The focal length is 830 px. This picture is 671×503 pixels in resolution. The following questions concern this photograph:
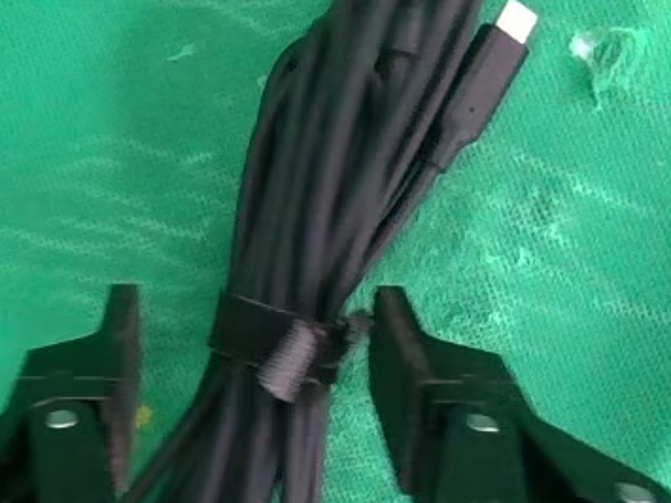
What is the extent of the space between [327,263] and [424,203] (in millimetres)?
29

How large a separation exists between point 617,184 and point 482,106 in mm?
36

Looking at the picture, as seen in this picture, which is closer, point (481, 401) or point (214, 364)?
point (481, 401)

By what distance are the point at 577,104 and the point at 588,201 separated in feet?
0.07

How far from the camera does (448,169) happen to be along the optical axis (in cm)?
18.5

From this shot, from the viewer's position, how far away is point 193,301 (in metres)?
0.18

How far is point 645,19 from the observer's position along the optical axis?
189 millimetres

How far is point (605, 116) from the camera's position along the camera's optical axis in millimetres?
190

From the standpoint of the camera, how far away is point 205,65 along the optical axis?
0.585 ft

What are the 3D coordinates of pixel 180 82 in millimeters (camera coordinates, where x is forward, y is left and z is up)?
(178, 34, 37)

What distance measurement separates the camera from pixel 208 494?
0.548ft

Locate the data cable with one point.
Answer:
(335, 191)

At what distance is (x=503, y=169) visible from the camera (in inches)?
7.40

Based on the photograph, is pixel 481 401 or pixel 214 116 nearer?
pixel 481 401

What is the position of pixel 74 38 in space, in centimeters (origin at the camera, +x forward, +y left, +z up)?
(17.4, 5.7, 4.6)

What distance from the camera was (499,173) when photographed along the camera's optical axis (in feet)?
0.62

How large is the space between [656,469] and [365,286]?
79mm
